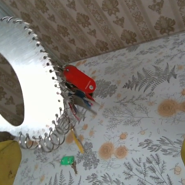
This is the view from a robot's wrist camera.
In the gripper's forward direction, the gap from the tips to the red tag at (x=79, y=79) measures 4.9 in.
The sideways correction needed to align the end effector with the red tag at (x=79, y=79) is 1.0 in left.
